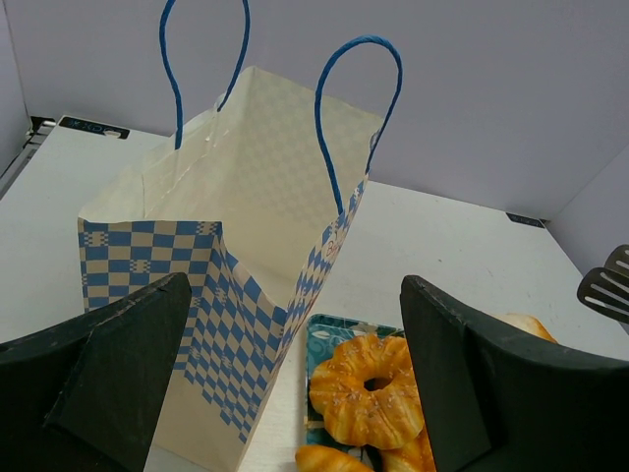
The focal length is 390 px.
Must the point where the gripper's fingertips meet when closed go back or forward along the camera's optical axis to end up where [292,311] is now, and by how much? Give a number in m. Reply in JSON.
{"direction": "forward", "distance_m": 0.074}

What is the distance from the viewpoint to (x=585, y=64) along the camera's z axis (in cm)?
70.9

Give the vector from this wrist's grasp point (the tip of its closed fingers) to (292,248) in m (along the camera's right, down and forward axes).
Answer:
(-0.015, -0.005, 0.396)

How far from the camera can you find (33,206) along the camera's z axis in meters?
0.53

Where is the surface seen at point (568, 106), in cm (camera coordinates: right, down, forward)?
(52.7, -26.8, 76.9)

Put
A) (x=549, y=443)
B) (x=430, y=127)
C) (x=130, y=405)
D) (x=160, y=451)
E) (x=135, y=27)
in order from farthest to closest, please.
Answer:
(x=430, y=127)
(x=135, y=27)
(x=160, y=451)
(x=130, y=405)
(x=549, y=443)

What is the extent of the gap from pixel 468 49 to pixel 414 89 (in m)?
0.11

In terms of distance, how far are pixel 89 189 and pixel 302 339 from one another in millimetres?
392

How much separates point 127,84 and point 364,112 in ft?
1.55

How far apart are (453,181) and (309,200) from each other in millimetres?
524

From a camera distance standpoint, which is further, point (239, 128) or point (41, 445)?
point (239, 128)

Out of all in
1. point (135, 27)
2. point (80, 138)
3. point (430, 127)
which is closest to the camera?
point (135, 27)

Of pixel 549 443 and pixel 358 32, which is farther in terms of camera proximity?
pixel 358 32

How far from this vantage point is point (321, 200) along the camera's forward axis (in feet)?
1.57

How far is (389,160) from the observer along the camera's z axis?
82.5 cm

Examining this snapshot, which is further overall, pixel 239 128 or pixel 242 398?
pixel 239 128

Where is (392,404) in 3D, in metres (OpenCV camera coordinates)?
(0.088, 0.170, 0.396)

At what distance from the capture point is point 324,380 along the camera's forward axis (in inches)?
17.39

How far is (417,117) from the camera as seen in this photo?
758mm

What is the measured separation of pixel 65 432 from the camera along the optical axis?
0.08 m

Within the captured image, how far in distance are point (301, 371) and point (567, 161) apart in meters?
0.80

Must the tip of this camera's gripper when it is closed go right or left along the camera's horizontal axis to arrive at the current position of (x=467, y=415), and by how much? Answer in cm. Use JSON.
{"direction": "right", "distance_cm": 4.2}

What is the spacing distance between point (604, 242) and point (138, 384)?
104.8 cm

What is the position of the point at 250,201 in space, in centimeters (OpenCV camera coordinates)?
(-7.4, -5.1, 50.6)

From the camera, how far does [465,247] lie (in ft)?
2.58

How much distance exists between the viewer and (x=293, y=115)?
41.8cm

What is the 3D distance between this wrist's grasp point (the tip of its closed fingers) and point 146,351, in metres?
0.06
